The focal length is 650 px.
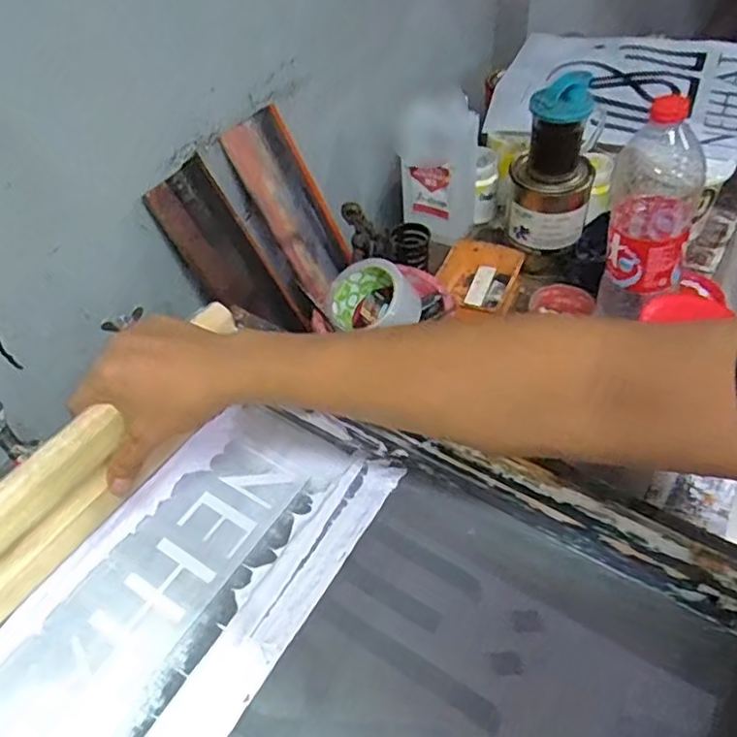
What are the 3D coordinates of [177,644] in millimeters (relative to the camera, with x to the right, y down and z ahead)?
(-134, 194, 455)

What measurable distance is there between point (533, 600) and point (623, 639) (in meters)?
0.062

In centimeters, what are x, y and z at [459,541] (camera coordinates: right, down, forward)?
(7.0, 13.4, 50.1)

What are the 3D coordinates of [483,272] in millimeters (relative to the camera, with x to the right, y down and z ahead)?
(161, -134, 907)

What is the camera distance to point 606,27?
193.3 cm

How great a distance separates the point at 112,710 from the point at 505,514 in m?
0.311

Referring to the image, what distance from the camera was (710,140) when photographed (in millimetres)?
877

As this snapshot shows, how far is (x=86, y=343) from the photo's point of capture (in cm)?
67.7

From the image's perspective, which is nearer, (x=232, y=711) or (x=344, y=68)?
(x=232, y=711)

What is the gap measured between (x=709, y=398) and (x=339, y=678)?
30.5 centimetres

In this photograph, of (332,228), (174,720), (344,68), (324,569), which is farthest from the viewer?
(344,68)

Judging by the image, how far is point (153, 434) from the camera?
437mm

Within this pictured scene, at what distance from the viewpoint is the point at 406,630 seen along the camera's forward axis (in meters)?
0.454

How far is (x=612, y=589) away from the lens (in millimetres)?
468

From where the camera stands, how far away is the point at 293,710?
42.7 cm

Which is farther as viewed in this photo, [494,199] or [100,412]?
[494,199]

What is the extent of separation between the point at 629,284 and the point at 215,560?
0.505 metres

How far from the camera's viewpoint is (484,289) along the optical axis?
90.4 cm

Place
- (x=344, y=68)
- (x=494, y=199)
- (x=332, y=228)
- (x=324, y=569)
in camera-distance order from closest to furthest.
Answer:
(x=324, y=569) < (x=332, y=228) < (x=494, y=199) < (x=344, y=68)

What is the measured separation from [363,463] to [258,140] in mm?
420

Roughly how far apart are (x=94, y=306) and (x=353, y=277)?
27.9cm

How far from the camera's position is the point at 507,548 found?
495mm

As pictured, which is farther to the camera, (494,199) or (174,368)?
(494,199)
